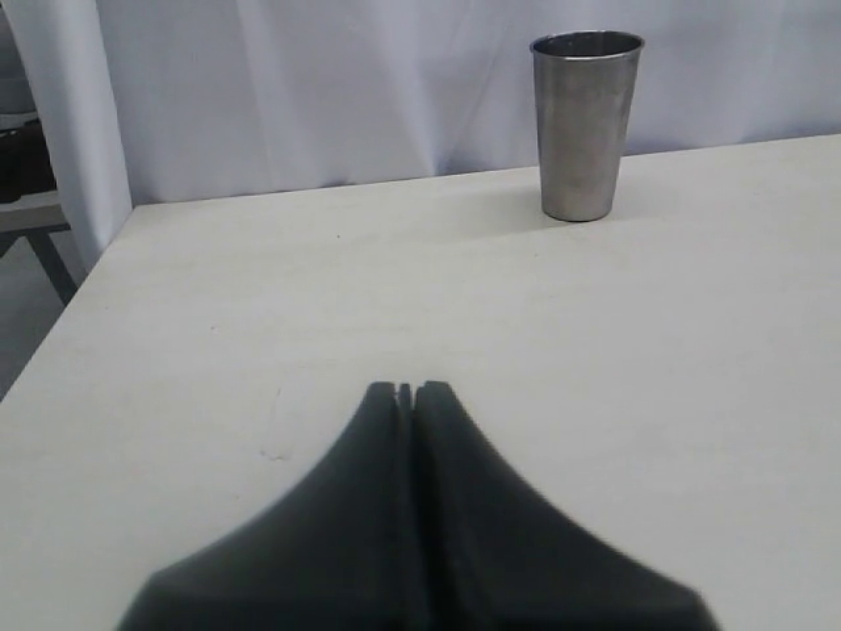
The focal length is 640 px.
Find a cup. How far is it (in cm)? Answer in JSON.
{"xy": [585, 71], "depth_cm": 48.0}
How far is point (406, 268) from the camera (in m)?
0.518
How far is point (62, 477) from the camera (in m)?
0.361
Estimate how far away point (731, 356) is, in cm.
39.5
